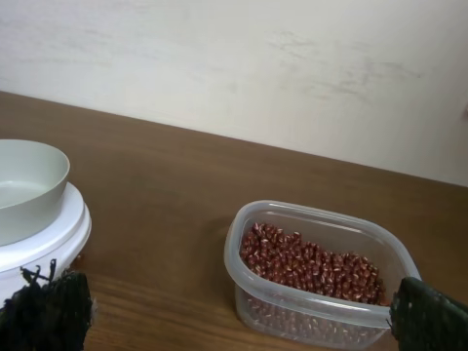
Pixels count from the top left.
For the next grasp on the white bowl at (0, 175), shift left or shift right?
Left, I think.
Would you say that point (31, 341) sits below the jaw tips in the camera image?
Yes.
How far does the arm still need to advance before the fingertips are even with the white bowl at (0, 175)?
About 21.1 cm along the axis.
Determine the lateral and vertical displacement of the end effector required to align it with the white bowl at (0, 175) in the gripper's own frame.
Shift 24.7 cm to the left and 6.0 cm down.
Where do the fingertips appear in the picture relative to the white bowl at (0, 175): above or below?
In the picture, the fingertips are below the white bowl at (0, 175).
